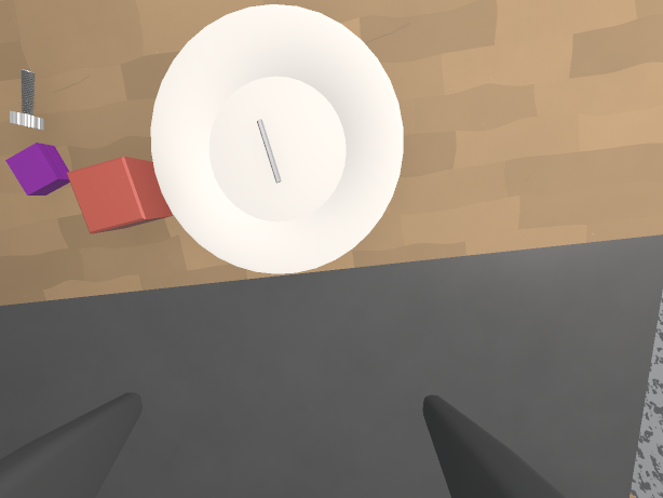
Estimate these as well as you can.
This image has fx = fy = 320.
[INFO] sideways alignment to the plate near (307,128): Right: 4 millimeters
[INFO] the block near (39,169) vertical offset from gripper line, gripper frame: Up: 78 millimeters
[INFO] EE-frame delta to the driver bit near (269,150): Left: 23 millimeters; up: 91 millimeters; forward: 162 millimeters
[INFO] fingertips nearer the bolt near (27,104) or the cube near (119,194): The cube
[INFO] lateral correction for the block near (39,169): Left
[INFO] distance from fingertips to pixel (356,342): 183 millimeters
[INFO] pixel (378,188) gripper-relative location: Right: 56 millimeters; up: 64 millimeters; forward: 154 millimeters
